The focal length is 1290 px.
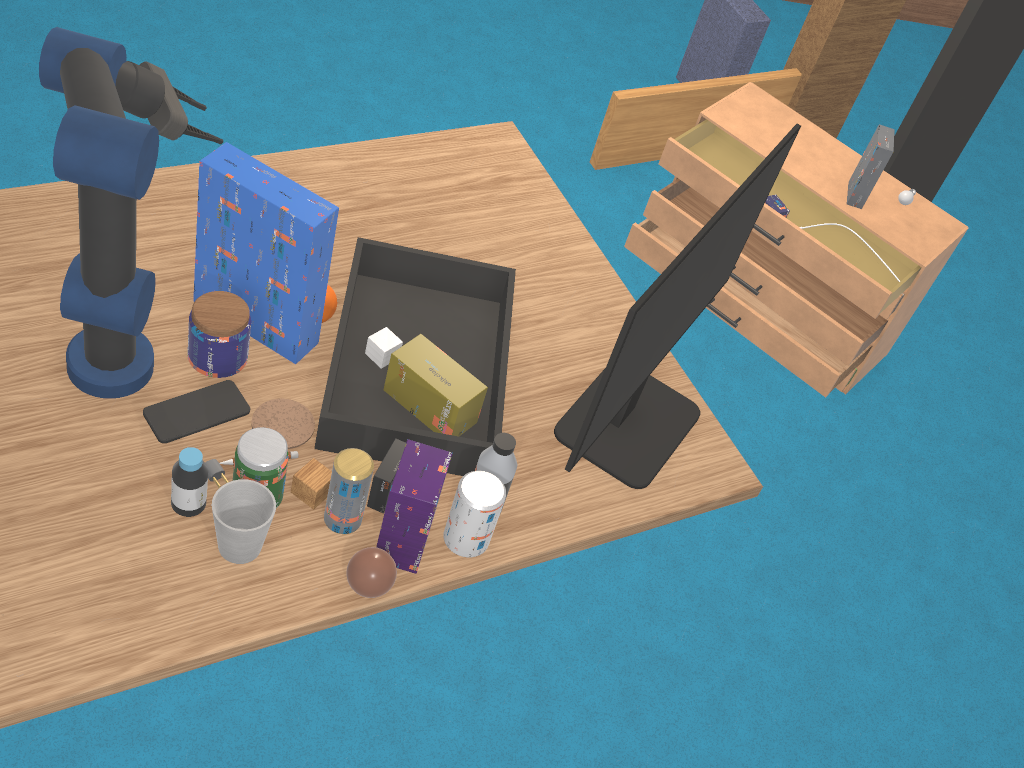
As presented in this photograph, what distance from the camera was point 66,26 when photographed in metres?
3.622

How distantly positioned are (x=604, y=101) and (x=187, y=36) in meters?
1.249

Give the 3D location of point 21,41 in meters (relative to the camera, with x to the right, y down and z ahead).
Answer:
(-1.349, -0.942, 3.538)

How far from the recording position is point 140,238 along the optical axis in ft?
6.764

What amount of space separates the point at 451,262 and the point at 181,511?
24.04 inches

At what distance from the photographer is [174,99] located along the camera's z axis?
204.6cm

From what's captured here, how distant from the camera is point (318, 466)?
1.791 meters

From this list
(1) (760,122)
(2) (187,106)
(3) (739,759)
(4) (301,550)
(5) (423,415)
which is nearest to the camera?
(4) (301,550)

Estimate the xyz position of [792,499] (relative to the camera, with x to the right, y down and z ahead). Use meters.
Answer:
(0.665, 0.274, 3.051)

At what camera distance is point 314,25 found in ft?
12.724

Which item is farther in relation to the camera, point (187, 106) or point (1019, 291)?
point (1019, 291)

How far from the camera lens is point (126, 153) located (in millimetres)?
1547

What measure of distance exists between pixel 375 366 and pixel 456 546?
353mm

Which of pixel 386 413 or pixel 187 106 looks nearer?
pixel 386 413

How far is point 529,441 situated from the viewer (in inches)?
77.14

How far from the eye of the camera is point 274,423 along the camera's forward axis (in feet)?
6.143

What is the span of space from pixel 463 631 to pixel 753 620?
64.8 cm
